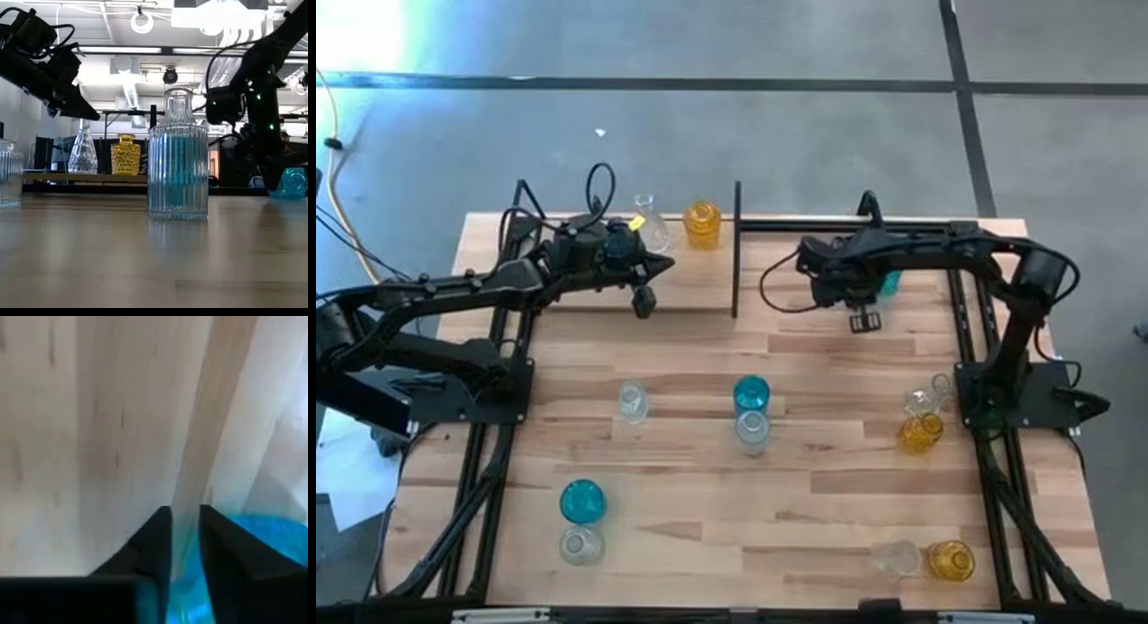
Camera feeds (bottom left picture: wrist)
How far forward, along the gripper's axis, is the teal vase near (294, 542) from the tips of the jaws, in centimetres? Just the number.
2.7

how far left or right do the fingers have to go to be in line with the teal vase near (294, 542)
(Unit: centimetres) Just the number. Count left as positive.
-6.0

